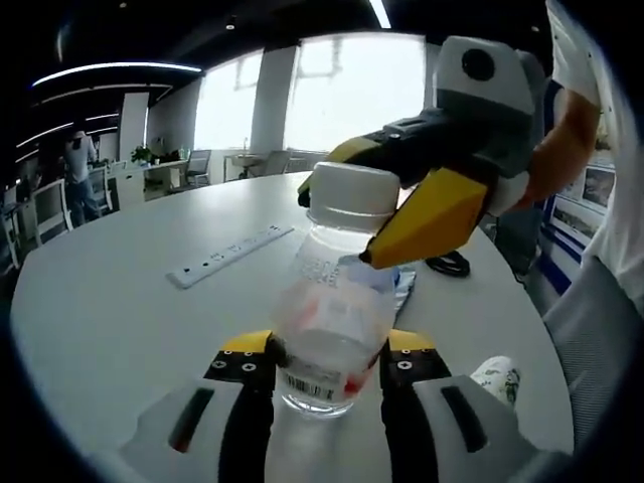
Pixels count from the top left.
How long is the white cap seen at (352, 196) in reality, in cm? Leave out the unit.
3.0

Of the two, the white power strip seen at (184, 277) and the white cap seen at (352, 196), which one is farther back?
white power strip

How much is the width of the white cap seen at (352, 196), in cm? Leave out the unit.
1.9

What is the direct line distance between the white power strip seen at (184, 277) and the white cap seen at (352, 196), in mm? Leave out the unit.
303

